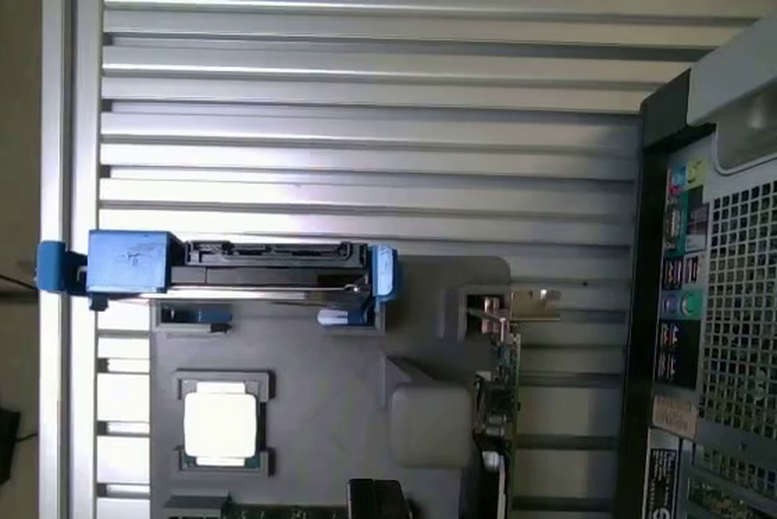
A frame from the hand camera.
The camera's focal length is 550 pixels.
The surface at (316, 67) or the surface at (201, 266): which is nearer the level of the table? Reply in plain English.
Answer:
It's the surface at (316, 67).
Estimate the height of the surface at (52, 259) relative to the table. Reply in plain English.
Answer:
It's 0.168 metres up.
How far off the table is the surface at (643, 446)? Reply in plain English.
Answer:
Its height is 0.019 metres.
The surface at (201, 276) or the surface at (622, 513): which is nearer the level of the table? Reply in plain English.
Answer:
The surface at (622, 513) is lower.
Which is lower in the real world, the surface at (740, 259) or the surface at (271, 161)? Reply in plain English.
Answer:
It's the surface at (271, 161).
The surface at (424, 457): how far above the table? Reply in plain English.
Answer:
Its height is 0.145 metres.
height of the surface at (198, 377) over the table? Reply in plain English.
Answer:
It's 0.020 metres up.
